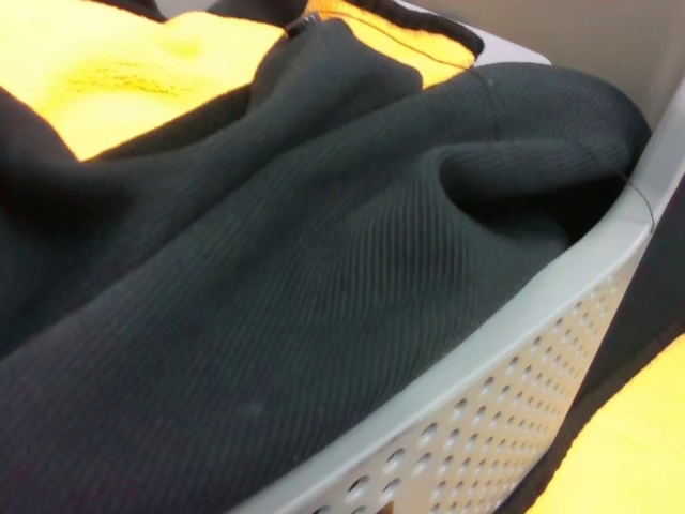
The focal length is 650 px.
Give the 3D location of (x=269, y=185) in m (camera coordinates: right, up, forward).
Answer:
(-0.011, 0.013, 0.111)

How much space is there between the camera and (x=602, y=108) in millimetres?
149

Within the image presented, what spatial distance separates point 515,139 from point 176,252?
7.3 cm

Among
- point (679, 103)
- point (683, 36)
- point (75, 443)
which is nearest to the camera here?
point (75, 443)

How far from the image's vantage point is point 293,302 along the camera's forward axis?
10.0 cm

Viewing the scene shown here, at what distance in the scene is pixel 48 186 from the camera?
104 mm

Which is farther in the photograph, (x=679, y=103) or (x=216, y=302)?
(x=679, y=103)

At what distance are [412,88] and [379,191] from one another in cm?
3.2

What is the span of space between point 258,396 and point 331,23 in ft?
0.286

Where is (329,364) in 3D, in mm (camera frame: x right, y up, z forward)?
(-1, -15, 94)

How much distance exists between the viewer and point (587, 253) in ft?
0.409

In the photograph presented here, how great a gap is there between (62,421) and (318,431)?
32 mm

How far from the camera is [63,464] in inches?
3.04

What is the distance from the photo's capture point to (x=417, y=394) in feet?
0.322

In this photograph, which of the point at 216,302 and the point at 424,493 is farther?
the point at 424,493

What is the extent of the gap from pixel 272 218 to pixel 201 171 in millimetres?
14

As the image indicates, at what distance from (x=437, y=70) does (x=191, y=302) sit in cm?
16.1

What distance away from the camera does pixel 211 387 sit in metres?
0.088

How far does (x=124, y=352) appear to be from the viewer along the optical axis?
0.282ft

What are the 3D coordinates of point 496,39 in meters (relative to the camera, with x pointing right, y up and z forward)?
(0.057, 0.078, 0.233)

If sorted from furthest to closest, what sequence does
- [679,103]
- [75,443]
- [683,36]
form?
1. [683,36]
2. [679,103]
3. [75,443]

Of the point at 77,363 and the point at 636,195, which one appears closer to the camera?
the point at 77,363

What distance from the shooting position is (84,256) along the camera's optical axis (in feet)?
0.325
